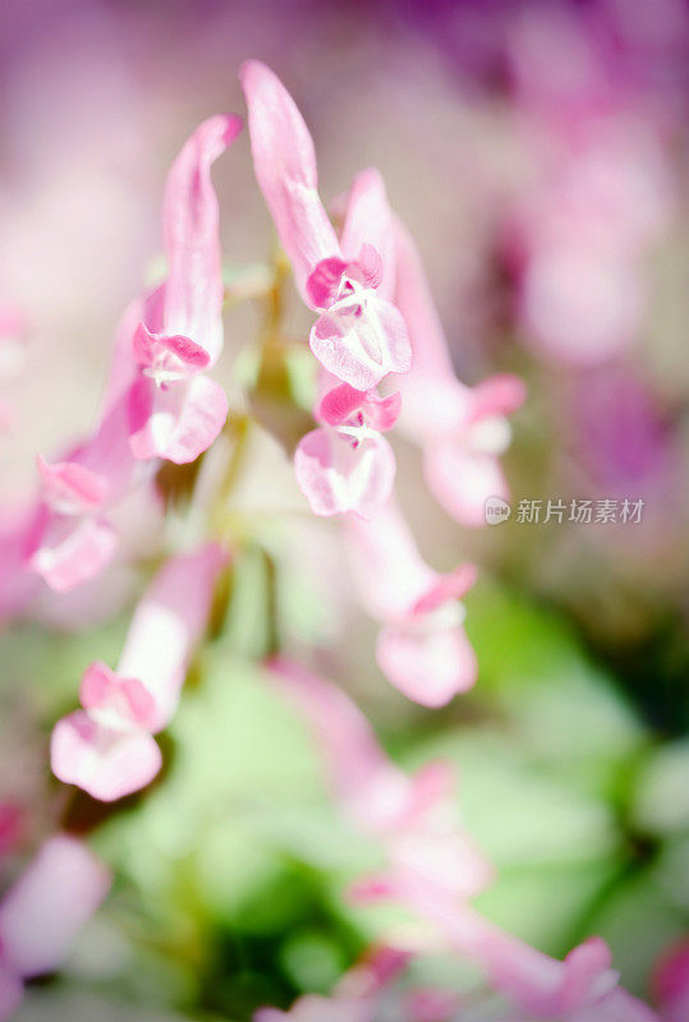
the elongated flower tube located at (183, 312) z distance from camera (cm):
8.8
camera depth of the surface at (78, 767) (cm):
9.3
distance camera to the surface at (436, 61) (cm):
9.6
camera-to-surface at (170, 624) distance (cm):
9.6
